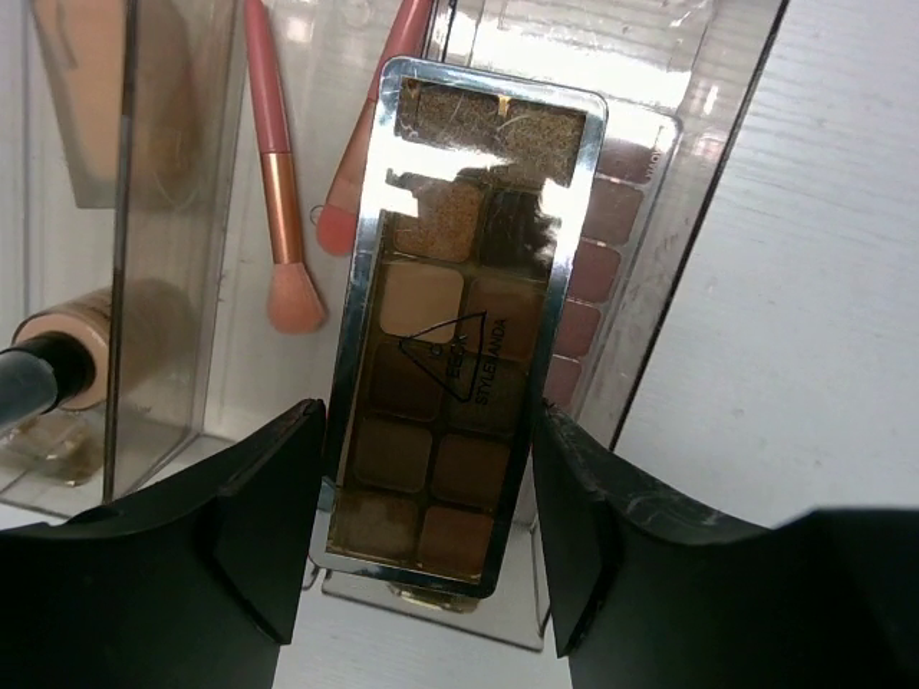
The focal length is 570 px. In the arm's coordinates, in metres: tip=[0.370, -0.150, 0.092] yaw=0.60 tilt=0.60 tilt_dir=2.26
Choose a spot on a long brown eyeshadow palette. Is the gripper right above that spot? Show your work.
Long brown eyeshadow palette: at (453, 315)
Going straight down, the gripper lands at: (428, 413)
Gap right in the image ~ 0.006 m
Gap up in the image ~ 0.027 m
Image right, in the arm's axes = (cos(yaw), sin(yaw)) = (cos(0.60), sin(0.60)) = (0.825, 0.565)
Image up, in the arm's axes = (-sin(yaw), cos(yaw)) = (-0.565, 0.825)
Move = gap right * image right + gap up * image up = 0.006 * (0.825, 0.565) + 0.027 * (-0.565, 0.825) = (-0.010, 0.026) m
Goal = tip + move = (0.370, -0.150) + (-0.010, 0.026) = (0.360, -0.124) m
Length of the move = sqrt((-0.010)**2 + 0.026**2) = 0.028 m
Lined up (within 0.02 m)? 0.028 >= 0.02, so no
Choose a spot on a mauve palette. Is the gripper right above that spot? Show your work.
Mauve palette: at (600, 272)
Going straight down, the gripper lands at: (428, 413)
Gap right in the image ~ 0.056 m
Gap up in the image ~ 0.027 m
Image right, in the arm's axes = (cos(yaw), sin(yaw)) = (cos(0.60), sin(0.60)) = (0.825, 0.565)
Image up, in the arm's axes = (-sin(yaw), cos(yaw)) = (-0.565, 0.825)
Move = gap right * image right + gap up * image up = 0.056 * (0.825, 0.565) + 0.027 * (-0.565, 0.825) = (0.031, 0.054) m
Goal = tip + move = (0.370, -0.150) + (0.031, 0.054) = (0.401, -0.096) m
Length of the move = sqrt(0.031**2 + 0.054**2) = 0.062 m
Lined up (within 0.02 m)? 0.062 >= 0.02, so no
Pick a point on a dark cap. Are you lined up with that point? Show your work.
Dark cap: at (65, 353)
Going straight down, the gripper lands at: (428, 413)
Gap right in the image ~ -0.120 m
Gap up in the image ~ 0.007 m
Image right, in the arm's axes = (cos(yaw), sin(yaw)) = (cos(0.60), sin(0.60)) = (0.825, 0.565)
Image up, in the arm's axes = (-sin(yaw), cos(yaw)) = (-0.565, 0.825)
Move = gap right * image right + gap up * image up = -0.120 * (0.825, 0.565) + 0.007 * (-0.565, 0.825) = (-0.103, -0.062) m
Goal = tip + move = (0.370, -0.150) + (-0.103, -0.062) = (0.267, -0.212) m
Length of the move = sqrt((-0.103)**2 + (-0.062)**2) = 0.120 m
Lined up (within 0.02 m)? 0.120 >= 0.02, so no
